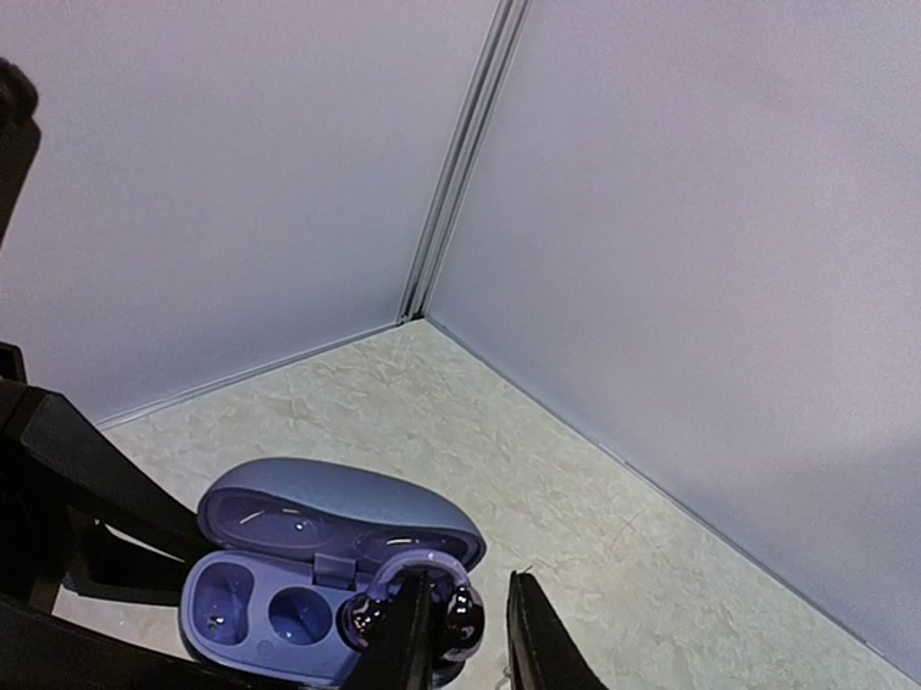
> From the end effector's own viewpoint, up or down to point at the lavender charging case at column 305, row 531?
[A] down [B] up
[B] up
> Please tell me the depth of the earbud at column 363, row 611 as seen from the camera.
[A] 8.6 cm [B] 4.0 cm
[A] 8.6 cm
> Figure out whether the earbud at column 363, row 611 lies left or right of the hand.
[A] left [B] right
[A] left
> For the next grasp on the lavender charging case at column 305, row 531, shift left or shift right?
[A] right [B] left
[B] left
